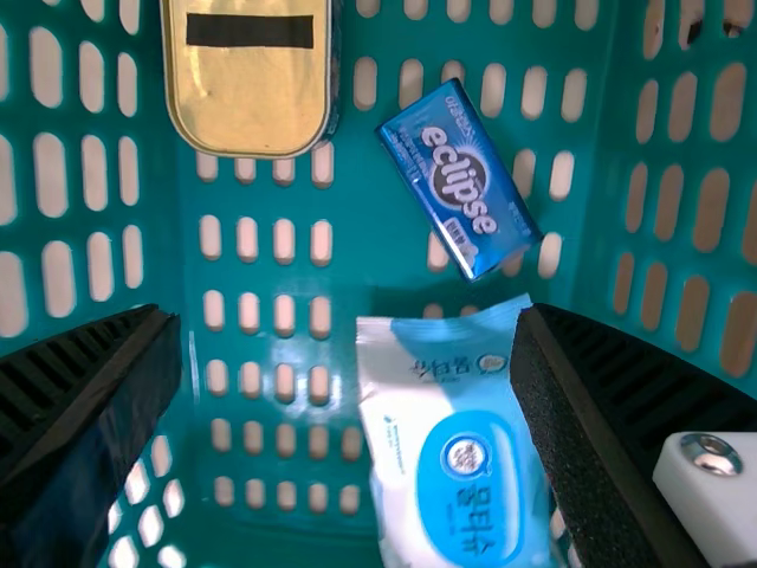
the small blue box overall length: 0.074 m.
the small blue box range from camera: 0.186 m.
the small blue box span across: 0.036 m.
